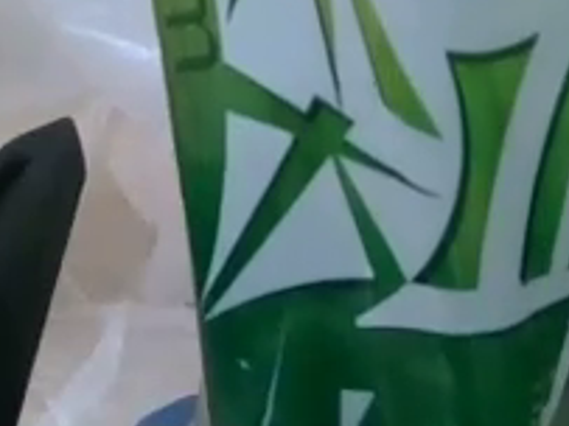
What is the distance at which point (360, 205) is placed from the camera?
73mm

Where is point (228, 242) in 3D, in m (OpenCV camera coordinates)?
(-0.005, 0.002, 0.080)

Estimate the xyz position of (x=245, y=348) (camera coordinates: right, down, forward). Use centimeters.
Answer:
(-0.3, 1.2, 8.5)

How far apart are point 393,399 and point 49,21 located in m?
0.153

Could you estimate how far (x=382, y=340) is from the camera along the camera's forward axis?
7.8 cm

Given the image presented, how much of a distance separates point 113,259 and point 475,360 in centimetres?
18.2

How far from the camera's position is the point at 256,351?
0.084m

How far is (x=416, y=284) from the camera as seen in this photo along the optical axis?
0.075 metres

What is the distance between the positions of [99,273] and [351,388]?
17.3 centimetres

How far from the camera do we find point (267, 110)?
0.238 feet

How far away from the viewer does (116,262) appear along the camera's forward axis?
0.248 meters

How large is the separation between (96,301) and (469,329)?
0.175 m

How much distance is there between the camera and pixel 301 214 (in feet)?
0.248

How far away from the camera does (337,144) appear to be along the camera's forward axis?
7.1 cm
